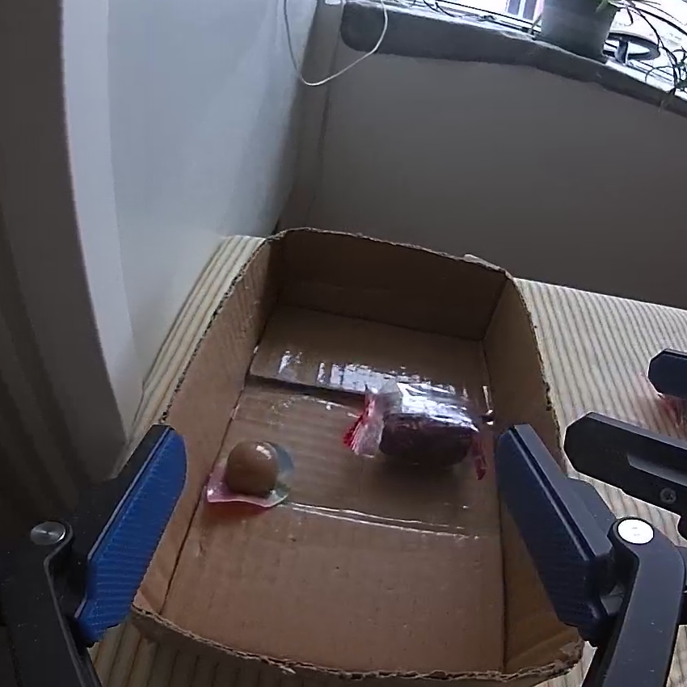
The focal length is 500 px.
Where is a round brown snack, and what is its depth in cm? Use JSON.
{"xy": [254, 460], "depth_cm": 23.1}
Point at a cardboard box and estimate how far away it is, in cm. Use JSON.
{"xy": [398, 573], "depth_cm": 20.4}
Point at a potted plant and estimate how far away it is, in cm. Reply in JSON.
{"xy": [582, 7], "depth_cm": 67.3}
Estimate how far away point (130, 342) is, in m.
0.250
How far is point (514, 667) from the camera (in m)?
0.160
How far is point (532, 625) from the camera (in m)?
0.165
